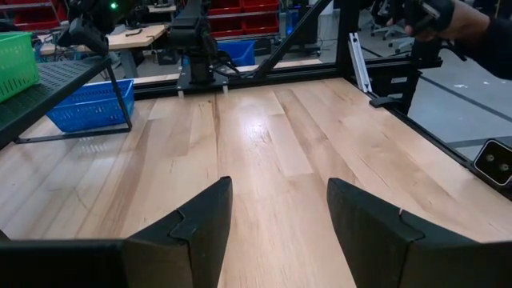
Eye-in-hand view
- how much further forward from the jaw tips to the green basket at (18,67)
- 21.0 cm
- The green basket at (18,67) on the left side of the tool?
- yes
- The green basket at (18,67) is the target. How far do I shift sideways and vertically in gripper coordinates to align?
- left 28.5 cm and up 4.0 cm
